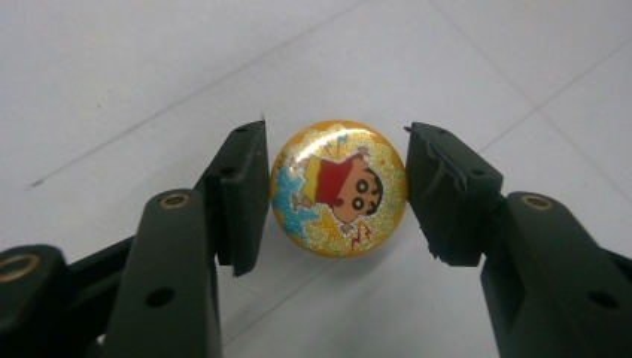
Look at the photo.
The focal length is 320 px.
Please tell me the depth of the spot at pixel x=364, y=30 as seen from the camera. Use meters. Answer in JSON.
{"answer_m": 0.159}

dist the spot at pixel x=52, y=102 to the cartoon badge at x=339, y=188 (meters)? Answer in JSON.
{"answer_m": 0.134}

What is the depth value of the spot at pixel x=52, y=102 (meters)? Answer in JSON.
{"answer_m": 0.139}

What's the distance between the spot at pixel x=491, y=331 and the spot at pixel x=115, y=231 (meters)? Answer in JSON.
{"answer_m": 0.147}

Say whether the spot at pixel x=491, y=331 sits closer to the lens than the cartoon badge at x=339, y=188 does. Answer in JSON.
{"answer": false}

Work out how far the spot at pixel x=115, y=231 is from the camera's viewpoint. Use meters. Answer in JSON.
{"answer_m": 0.123}

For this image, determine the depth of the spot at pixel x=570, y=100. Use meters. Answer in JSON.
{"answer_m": 0.153}

